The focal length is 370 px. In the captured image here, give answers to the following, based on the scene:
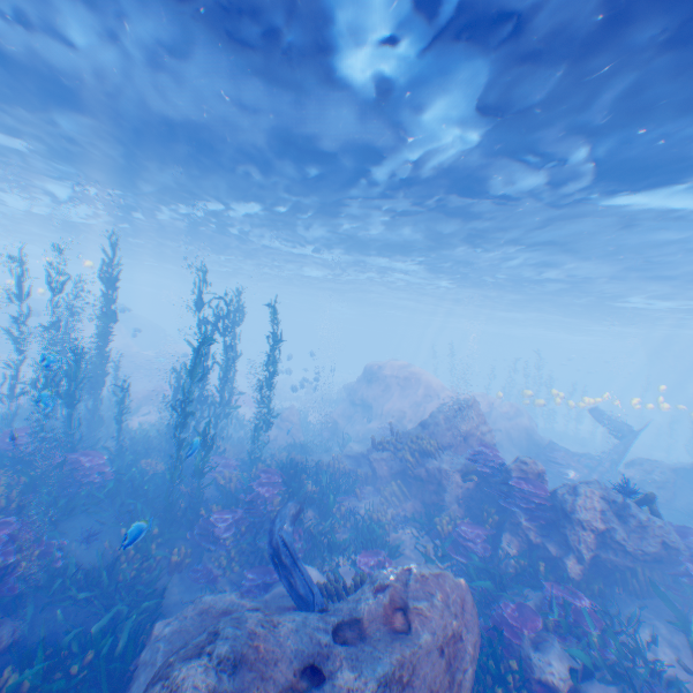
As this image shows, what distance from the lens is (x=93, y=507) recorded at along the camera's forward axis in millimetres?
10564

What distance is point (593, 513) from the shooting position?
30.0ft

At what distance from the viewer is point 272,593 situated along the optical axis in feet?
29.3

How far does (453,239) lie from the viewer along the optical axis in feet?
66.9

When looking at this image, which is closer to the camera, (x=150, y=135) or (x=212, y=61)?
(x=212, y=61)

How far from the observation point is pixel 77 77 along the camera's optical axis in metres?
10.6

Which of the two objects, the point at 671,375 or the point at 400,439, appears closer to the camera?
the point at 400,439

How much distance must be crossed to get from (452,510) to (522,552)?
227 centimetres

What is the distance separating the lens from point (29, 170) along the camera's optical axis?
60.8 feet

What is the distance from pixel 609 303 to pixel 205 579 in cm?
3532

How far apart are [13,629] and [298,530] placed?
6.30 meters

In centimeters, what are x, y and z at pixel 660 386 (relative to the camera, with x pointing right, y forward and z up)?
(2128, 2528, -272)

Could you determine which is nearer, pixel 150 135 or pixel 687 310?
pixel 150 135

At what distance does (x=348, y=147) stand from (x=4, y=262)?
8134 cm

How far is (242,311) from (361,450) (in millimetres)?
9456

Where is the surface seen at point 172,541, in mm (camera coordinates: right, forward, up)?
(-5089, 10790, -5676)

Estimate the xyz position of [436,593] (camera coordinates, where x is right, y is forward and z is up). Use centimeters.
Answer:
(156, 647, -428)

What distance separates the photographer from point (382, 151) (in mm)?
12449

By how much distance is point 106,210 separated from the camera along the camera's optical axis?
941 inches

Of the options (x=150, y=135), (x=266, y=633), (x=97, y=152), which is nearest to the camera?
(x=266, y=633)

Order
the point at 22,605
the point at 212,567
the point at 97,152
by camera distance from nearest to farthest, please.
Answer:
1. the point at 22,605
2. the point at 212,567
3. the point at 97,152

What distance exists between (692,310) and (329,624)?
3777 centimetres

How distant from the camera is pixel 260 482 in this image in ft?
38.8
